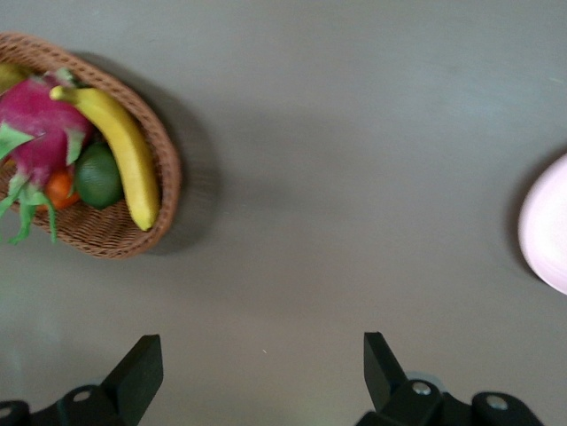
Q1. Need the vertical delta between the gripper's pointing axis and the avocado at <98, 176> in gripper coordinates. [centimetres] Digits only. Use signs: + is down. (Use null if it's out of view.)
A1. -7.6

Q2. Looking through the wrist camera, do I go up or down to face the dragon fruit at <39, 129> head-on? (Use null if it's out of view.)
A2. up

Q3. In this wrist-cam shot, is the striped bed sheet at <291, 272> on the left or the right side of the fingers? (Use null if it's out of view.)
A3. null

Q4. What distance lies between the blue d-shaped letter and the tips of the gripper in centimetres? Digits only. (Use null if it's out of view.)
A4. null

